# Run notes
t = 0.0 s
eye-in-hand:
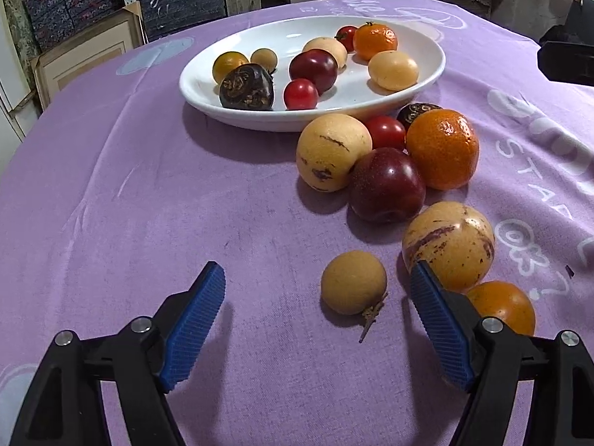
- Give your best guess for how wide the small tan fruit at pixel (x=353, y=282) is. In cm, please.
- 2.9 centimeters
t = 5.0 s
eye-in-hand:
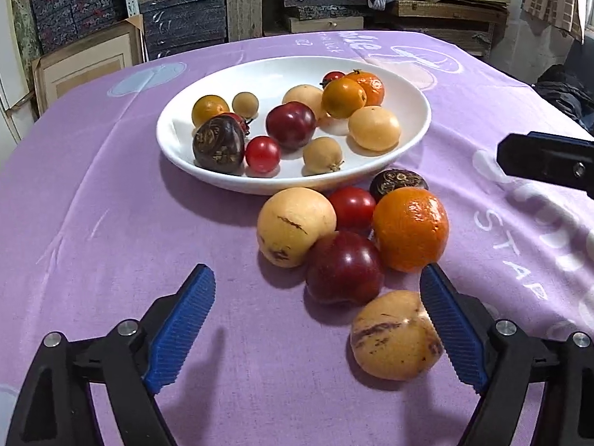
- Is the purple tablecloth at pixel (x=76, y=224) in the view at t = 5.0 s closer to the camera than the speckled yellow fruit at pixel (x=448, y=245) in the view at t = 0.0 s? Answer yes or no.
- No
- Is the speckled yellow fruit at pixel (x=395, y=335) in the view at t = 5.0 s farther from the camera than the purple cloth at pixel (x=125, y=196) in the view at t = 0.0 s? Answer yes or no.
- No
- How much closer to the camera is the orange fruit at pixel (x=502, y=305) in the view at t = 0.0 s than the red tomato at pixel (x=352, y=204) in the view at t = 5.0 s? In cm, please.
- 8.8 centimeters
